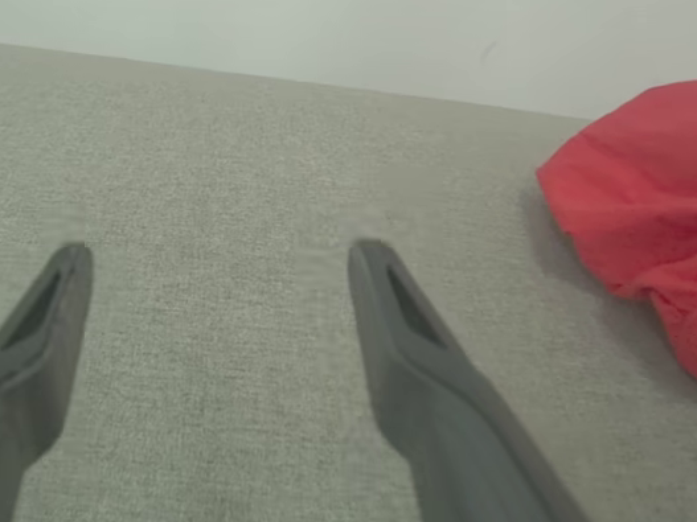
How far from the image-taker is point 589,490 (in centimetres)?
23.3

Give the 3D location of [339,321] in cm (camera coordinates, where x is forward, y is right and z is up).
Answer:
(25.8, -0.4, -2.4)

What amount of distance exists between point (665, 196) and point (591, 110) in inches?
17.89

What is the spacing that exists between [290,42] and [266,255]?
0.413m

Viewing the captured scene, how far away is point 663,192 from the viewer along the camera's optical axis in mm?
306

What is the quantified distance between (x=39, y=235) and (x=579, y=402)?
223 millimetres

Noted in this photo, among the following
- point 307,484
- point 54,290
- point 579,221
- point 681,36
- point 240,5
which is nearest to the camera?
point 54,290

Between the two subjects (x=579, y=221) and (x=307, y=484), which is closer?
(x=307, y=484)

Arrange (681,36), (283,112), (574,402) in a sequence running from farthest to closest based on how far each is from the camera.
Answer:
(681,36) → (283,112) → (574,402)

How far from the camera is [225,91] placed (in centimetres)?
42.0

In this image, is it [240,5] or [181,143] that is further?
[240,5]

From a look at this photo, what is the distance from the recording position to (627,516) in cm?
23.1

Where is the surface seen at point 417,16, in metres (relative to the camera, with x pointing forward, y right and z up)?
(0.639, 0.065, 0.237)

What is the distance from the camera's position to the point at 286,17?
61.6 cm

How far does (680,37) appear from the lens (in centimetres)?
69.8

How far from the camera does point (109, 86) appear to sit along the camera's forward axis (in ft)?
1.288

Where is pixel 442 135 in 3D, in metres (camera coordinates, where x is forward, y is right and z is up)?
(0.425, 0.058, 0.080)

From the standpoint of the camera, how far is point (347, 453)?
0.217m

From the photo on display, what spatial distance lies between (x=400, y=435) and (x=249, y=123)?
1.036ft

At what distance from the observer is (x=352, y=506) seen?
205 millimetres

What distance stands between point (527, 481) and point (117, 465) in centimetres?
15.7

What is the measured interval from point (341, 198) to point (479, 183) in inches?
3.50

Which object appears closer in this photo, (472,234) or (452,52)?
(472,234)
